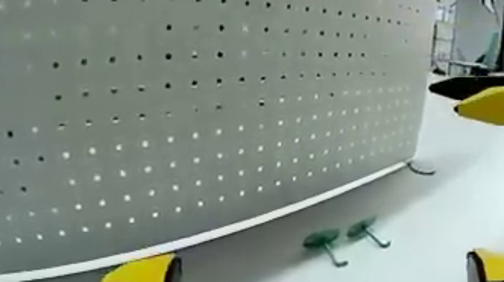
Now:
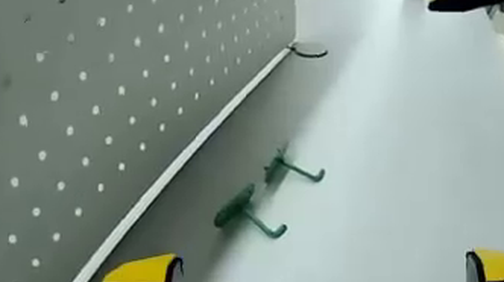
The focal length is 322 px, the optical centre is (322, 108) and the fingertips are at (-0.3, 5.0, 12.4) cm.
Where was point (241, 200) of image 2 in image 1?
[327, 237]
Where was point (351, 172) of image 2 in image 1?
[410, 249]
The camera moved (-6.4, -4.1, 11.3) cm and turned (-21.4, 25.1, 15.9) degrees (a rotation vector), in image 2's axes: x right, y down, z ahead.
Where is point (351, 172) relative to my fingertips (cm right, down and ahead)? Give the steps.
Match in image 1: (410, 249)
Lens distortion: too large to triangulate
Depth by eye ≈ 28.0 cm
Right of the camera = (x - centre x) · depth / focal length = (351 - 322) · 28.0 / 322 = 2.5 cm
Down from the camera = (y - centre y) · depth / focal length = (172 - 108) · 28.0 / 322 = 5.6 cm
From the fingertips = (right, down, depth) - fingertips = (2.5, 5.6, 28.0) - (-0.3, 5.0, 12.4) = (2.8, 0.6, 15.6) cm
Between the fingers? no
